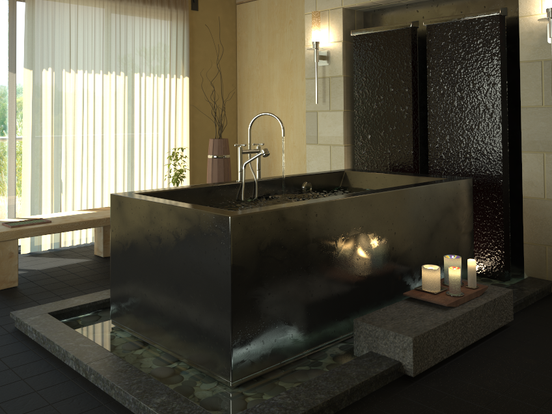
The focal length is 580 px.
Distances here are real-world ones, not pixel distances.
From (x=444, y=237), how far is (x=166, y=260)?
6.02 feet

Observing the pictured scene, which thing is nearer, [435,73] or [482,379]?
[482,379]

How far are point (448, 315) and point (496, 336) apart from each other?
468 millimetres

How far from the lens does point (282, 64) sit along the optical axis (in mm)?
5909

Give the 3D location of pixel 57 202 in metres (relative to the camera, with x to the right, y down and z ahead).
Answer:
(-1.96, -0.04, 5.16)

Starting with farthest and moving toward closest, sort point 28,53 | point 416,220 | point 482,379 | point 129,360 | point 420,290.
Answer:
point 28,53
point 416,220
point 420,290
point 129,360
point 482,379

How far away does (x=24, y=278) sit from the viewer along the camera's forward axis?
4321mm

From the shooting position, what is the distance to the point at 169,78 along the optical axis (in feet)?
19.1

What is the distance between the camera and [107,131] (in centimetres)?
540

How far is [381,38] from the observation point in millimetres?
4628

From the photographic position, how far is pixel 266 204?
3.59 m

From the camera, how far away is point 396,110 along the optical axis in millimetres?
4615

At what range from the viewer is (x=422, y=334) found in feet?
8.77

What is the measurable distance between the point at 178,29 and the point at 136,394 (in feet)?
14.1

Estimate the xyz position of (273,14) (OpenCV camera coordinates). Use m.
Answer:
(-0.02, -1.99, 5.94)

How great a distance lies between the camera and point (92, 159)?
534 cm

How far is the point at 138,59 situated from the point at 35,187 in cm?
157

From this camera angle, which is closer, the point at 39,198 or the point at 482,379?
the point at 482,379

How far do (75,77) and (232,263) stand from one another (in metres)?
3.37

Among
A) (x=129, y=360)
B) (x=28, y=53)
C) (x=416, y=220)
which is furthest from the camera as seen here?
(x=28, y=53)

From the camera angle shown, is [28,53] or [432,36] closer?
[432,36]

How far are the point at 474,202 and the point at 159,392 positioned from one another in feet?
9.13

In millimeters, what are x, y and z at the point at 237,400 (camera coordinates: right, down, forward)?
(-163, 826, 2489)
